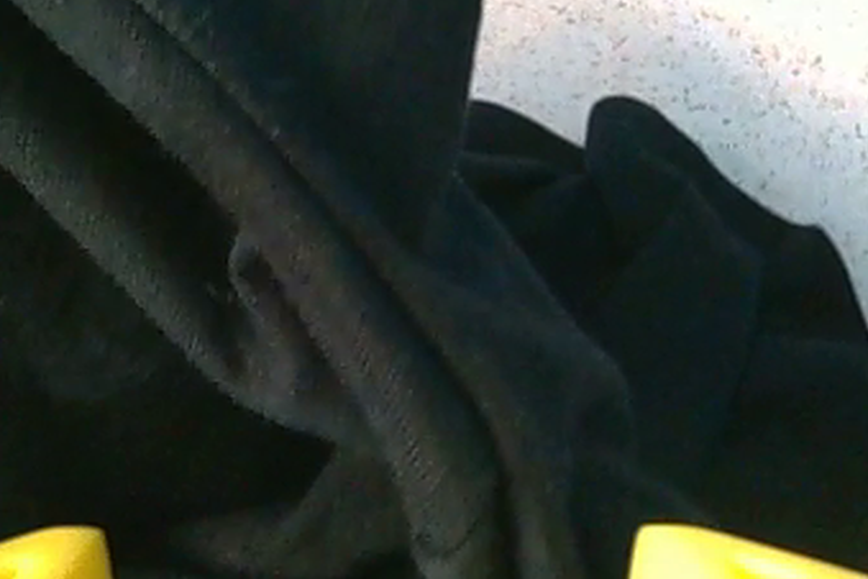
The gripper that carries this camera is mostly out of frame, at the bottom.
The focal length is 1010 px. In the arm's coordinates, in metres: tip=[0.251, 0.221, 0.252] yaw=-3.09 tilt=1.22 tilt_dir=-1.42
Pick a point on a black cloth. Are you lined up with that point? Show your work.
Black cloth: at (300, 221)
Going straight down, the gripper lands: below the picture
Error right in the picture ≈ 0.001 m
Error up in the picture ≈ 0.021 m
Picture right, in the arm's axes = (cos(yaw), sin(yaw)) = (cos(-3.09), sin(-3.09)) = (-0.999, -0.052)
Picture up, in the arm's axes = (-sin(yaw), cos(yaw)) = (0.052, -0.999)
Move = error right × picture right + error up × picture up = 0.001 × (-0.999, -0.052) + 0.021 × (0.052, -0.999) = (0.000, -0.021) m
Target = tip + move = (0.251, 0.221) + (0.000, -0.021) = (0.251, 0.200) m
Length of the move = √(0.000² + (-0.021)²) = 0.021 m
Lined up (within 0.02 m)? 0.021 ≥ 0.02, so no
